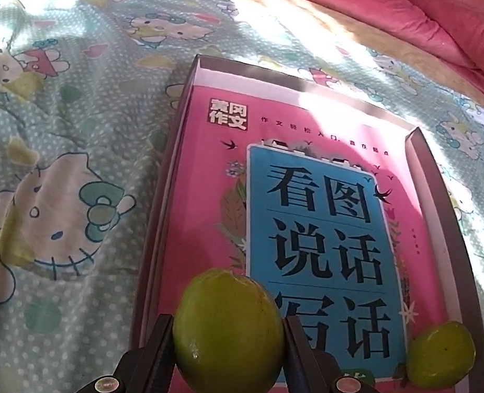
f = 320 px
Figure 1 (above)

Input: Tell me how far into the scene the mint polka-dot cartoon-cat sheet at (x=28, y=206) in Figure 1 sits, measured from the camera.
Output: roughly 16.3 centimetres
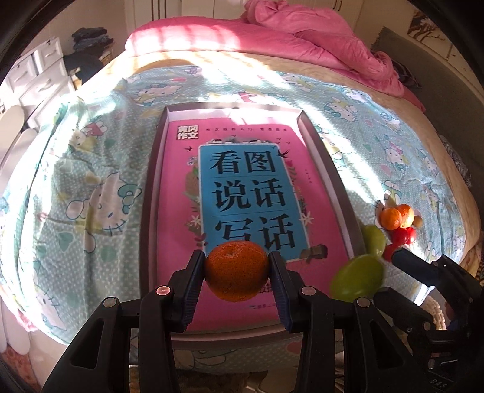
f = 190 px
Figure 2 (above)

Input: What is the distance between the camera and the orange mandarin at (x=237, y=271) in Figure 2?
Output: roughly 10.0 centimetres
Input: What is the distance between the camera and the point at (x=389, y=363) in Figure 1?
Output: roughly 16.7 centimetres
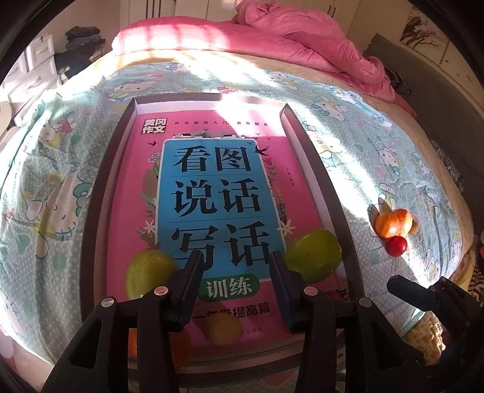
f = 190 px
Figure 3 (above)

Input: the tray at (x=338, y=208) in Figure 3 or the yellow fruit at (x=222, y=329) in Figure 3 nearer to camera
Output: the yellow fruit
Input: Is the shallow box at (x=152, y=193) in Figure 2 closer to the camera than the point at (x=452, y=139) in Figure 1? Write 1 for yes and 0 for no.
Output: 1
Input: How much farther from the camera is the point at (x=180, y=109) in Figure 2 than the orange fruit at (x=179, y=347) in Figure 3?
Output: 16.3 centimetres
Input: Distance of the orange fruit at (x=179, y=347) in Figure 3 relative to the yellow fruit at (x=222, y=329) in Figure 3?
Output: roughly 4.3 centimetres
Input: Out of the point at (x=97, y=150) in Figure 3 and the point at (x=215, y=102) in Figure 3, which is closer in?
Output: the point at (x=97, y=150) in Figure 3
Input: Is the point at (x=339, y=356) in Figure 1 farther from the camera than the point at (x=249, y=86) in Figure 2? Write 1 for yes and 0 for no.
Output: 0
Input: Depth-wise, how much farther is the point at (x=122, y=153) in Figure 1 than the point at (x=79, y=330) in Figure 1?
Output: roughly 7.4 centimetres
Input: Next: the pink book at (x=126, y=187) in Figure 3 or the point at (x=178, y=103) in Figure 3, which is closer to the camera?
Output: the pink book at (x=126, y=187) in Figure 3
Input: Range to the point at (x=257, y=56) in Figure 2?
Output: roughly 49.1 centimetres
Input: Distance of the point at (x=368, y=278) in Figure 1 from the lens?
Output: roughly 19.9 centimetres
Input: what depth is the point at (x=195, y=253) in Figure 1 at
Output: roughly 17.7 centimetres
